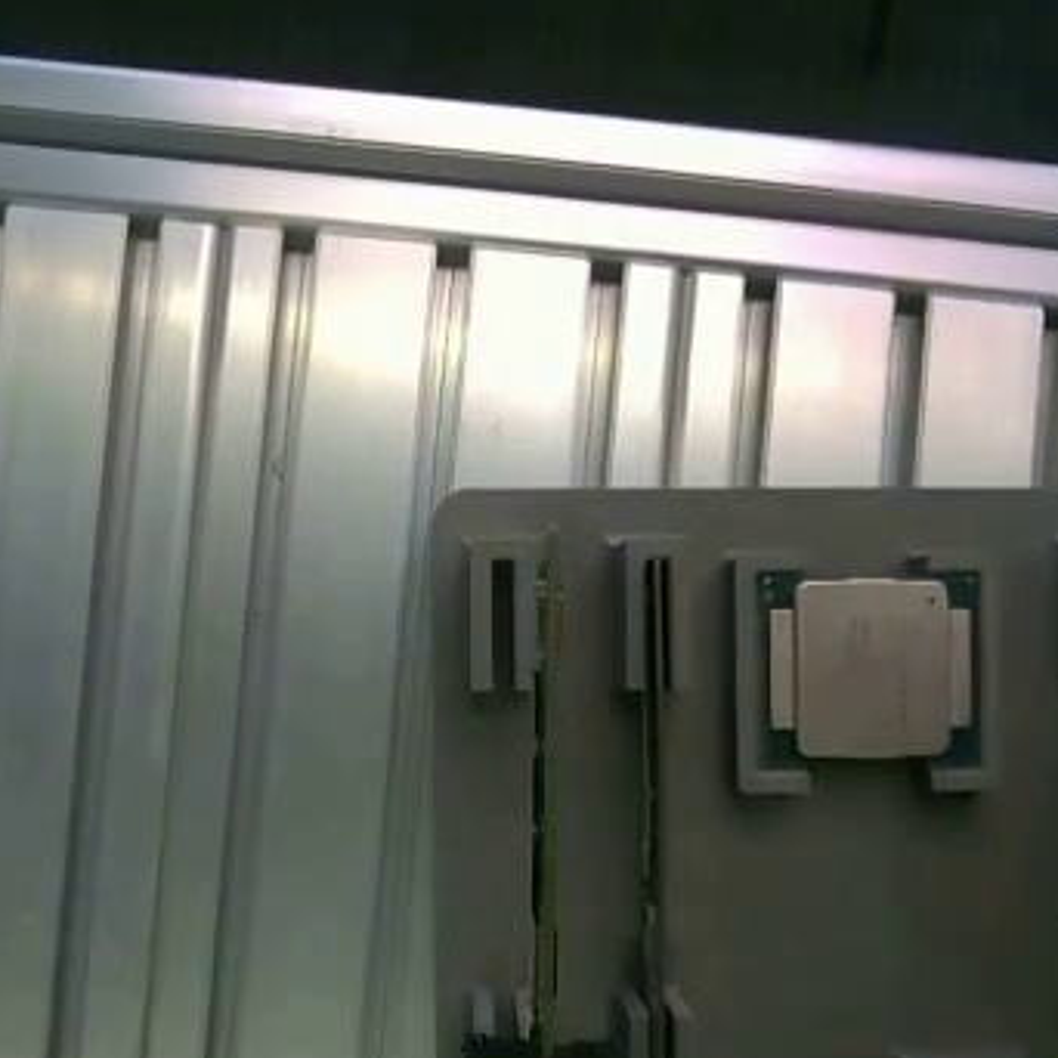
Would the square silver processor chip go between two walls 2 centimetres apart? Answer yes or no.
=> No
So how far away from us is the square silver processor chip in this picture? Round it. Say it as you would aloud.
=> Twenty-nine centimetres
